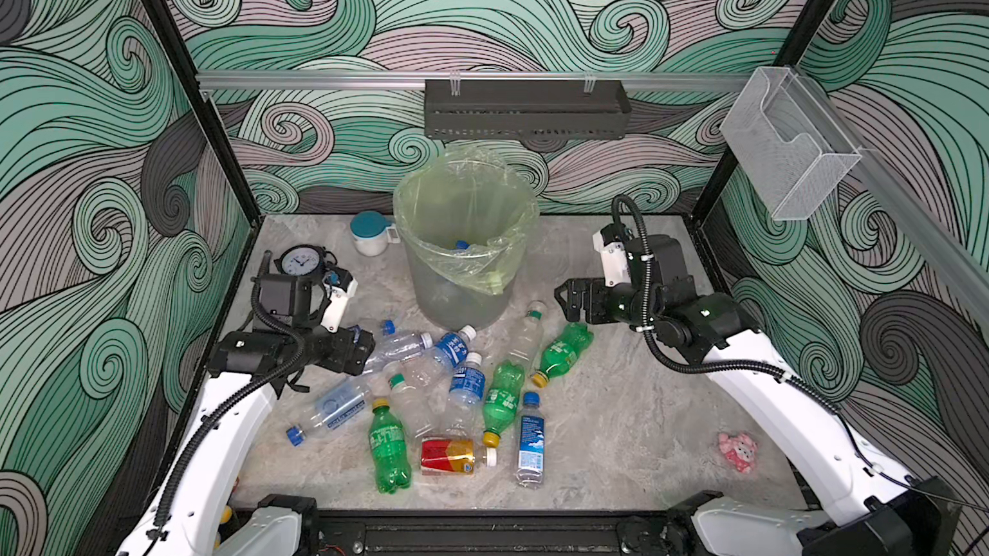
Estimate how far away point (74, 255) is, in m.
0.70
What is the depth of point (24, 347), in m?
0.61
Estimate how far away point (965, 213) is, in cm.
62.5
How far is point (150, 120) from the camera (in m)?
0.87
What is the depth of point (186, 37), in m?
0.92
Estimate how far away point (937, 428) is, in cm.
66.3
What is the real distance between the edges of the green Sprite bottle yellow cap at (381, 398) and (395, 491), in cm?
16.2
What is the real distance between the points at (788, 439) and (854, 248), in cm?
53.4
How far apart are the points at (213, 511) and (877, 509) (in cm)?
57.4
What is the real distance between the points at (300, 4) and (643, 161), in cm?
84.2
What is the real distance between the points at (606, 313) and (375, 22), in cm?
68.5
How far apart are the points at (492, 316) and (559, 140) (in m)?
0.45
